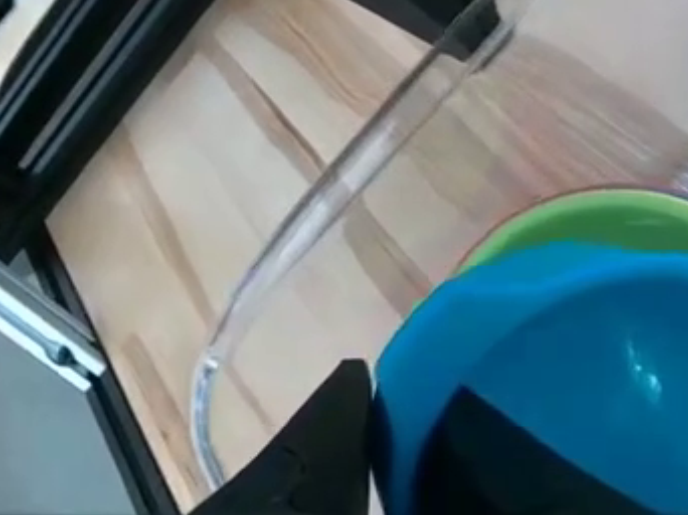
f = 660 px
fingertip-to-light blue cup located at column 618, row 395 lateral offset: Right by 4 cm.
